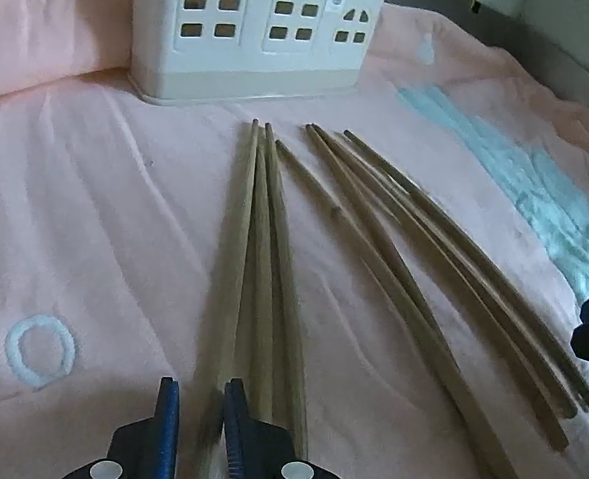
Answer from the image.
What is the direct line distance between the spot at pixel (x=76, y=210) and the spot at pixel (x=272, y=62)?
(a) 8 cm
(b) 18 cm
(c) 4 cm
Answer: b
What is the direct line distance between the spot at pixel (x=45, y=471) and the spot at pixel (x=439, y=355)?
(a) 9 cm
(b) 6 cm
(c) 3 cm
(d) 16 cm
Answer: d
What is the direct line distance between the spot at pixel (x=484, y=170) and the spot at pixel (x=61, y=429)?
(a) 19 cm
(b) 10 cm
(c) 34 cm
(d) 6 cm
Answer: c
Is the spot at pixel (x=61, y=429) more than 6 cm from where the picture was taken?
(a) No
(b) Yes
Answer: b
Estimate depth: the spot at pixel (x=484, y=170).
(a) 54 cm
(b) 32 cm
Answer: b
